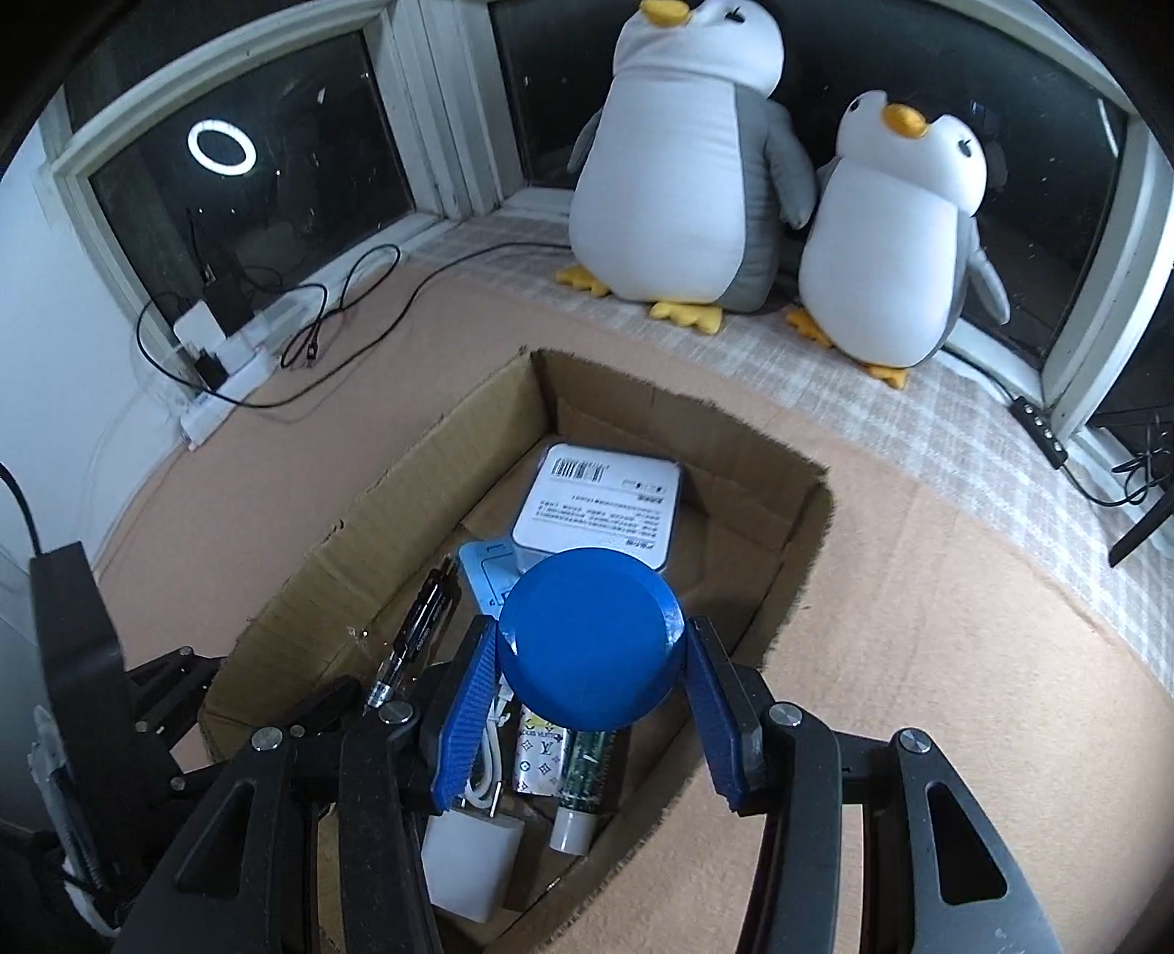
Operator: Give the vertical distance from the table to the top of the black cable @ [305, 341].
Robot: 2.0 cm
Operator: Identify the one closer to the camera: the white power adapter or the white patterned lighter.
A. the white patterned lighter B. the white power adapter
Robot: B.
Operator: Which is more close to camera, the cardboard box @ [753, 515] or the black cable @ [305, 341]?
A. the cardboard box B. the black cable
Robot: A.
